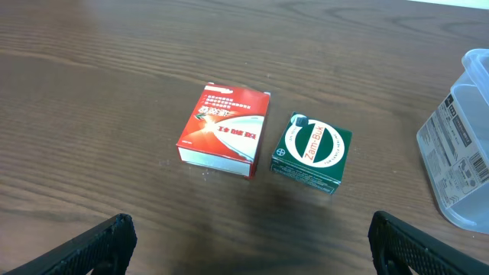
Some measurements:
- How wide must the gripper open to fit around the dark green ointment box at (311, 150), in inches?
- 2.4 inches.
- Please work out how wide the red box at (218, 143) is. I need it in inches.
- 2.8 inches.
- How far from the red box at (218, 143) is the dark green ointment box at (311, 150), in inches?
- 3.3 inches.
